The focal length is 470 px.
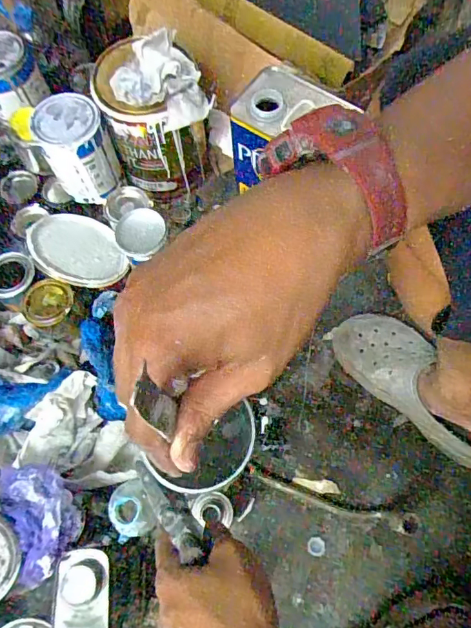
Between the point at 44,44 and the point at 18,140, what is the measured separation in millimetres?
201

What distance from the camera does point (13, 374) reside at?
627mm

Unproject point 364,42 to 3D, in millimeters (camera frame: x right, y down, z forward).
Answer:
(256, -541, 936)

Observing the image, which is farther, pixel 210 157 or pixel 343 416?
pixel 210 157

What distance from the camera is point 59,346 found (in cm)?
69.7

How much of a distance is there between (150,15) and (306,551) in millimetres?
913

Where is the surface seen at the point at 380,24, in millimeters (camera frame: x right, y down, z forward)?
(278, -556, 902)

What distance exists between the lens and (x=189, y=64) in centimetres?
68.4

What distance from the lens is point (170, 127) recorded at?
27.13 inches

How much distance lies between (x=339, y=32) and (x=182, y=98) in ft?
1.505

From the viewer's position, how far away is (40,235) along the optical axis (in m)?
0.715

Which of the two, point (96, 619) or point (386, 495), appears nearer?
point (96, 619)

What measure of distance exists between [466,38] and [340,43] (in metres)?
0.257

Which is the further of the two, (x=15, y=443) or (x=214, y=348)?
(x=15, y=443)

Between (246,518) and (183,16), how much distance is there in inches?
32.58

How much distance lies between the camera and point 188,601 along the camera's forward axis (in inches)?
11.73

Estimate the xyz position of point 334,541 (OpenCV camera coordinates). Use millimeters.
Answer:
(139, 320, 661)

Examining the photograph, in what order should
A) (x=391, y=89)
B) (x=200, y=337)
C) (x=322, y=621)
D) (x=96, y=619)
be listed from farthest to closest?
(x=391, y=89)
(x=322, y=621)
(x=96, y=619)
(x=200, y=337)

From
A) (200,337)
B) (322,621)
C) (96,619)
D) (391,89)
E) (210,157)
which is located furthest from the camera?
(210,157)

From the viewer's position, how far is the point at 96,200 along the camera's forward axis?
0.779m

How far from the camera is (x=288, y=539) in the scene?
26.20 inches

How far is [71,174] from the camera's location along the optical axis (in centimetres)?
72.4

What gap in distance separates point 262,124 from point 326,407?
16.78 inches
